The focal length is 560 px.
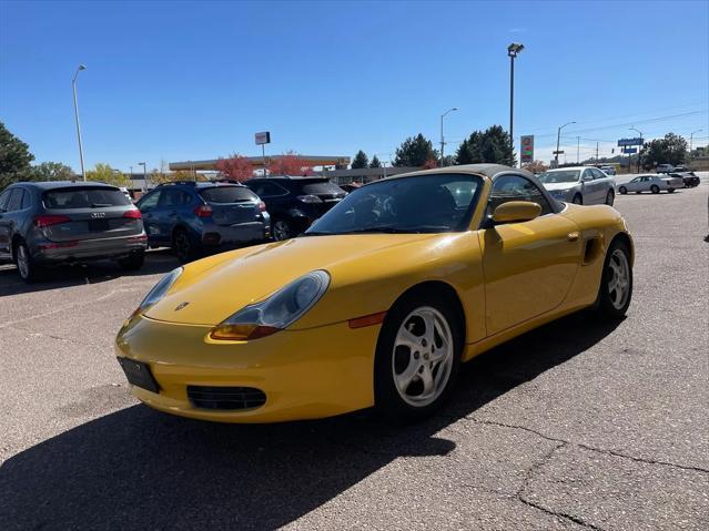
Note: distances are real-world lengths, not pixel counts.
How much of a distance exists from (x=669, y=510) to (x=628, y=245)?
10.5 ft

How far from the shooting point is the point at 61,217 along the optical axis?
327 inches

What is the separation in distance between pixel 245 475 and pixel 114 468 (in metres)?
0.69

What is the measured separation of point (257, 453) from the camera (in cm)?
283

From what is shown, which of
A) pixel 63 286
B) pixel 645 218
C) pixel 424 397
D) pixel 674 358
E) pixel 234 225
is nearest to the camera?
pixel 424 397

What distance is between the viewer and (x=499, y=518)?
221 centimetres

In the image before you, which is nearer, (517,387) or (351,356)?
(351,356)

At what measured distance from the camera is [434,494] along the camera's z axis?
2381 mm

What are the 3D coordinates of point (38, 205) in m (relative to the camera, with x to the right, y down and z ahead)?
(-4.76, -0.90, 8.37)

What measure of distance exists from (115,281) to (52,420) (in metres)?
5.53

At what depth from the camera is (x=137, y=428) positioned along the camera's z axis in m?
3.21

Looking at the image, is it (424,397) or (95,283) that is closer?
(424,397)

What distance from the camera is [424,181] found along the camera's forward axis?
408cm

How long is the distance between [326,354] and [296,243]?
134 cm

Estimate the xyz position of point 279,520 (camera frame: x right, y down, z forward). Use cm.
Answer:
(-31, 104, 227)

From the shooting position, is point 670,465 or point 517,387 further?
point 517,387

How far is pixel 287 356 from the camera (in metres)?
2.51

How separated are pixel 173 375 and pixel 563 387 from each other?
2.33 metres

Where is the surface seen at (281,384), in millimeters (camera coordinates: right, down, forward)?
(-330, 534, 2506)

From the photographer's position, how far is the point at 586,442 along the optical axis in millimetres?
2765

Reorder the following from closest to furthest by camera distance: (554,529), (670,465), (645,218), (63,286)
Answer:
(554,529) < (670,465) < (63,286) < (645,218)

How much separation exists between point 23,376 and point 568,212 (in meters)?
4.42

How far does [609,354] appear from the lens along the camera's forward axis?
4029 mm
